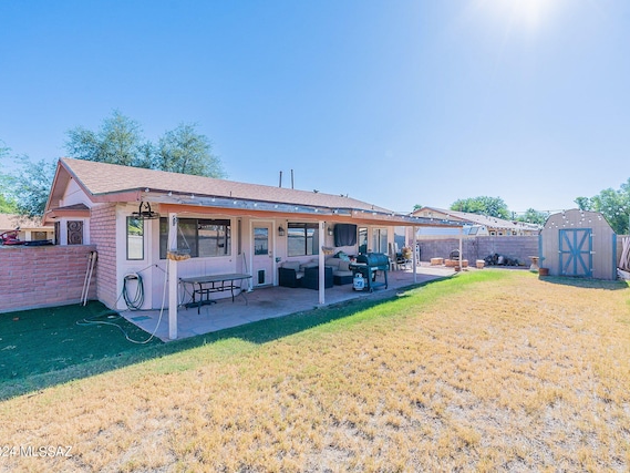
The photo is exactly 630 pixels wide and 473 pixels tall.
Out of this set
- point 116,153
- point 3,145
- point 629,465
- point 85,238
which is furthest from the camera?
point 116,153

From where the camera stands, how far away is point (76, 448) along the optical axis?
2467 millimetres

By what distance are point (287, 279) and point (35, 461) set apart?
25.6ft

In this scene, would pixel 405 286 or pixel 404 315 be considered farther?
pixel 405 286

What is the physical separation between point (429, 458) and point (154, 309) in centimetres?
681

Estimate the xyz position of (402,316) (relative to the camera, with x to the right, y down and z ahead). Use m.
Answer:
(1.85, 1.68, 6.26)

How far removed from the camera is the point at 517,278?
36.9 feet

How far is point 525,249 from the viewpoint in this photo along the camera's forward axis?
15.7 metres

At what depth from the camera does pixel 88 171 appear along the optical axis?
846cm

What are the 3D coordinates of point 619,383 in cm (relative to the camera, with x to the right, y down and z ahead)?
(346, 167, 325)

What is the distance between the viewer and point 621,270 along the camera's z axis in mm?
12050

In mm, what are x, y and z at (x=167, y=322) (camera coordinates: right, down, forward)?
(-2916, 1731, 6208)

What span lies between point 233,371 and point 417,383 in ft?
7.33

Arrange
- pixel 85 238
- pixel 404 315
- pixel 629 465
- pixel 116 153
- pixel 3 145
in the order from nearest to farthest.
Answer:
pixel 629 465 → pixel 404 315 → pixel 85 238 → pixel 3 145 → pixel 116 153

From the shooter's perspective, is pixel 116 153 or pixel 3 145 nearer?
pixel 3 145

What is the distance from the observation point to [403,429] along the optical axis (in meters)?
2.62

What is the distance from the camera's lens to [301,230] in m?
11.0

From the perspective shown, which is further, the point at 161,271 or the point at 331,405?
the point at 161,271

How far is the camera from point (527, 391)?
10.5ft

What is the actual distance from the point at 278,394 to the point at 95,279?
7.59m

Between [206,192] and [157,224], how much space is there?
5.70ft

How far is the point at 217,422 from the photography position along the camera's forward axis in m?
2.75

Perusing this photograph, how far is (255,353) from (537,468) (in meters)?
3.36
